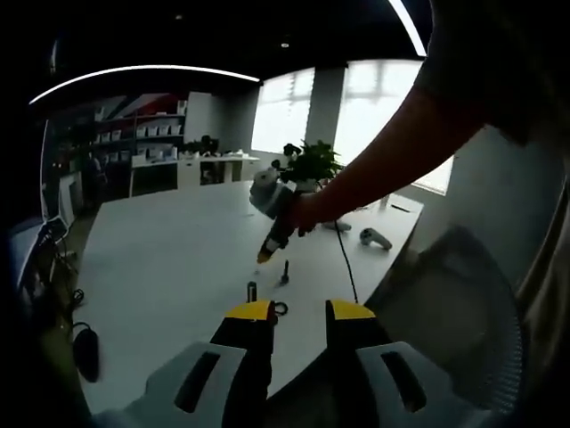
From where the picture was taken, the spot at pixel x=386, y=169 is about 0.21 m away.
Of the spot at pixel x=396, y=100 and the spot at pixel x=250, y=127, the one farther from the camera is the spot at pixel x=250, y=127.
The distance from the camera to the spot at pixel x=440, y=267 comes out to 1.93 m.
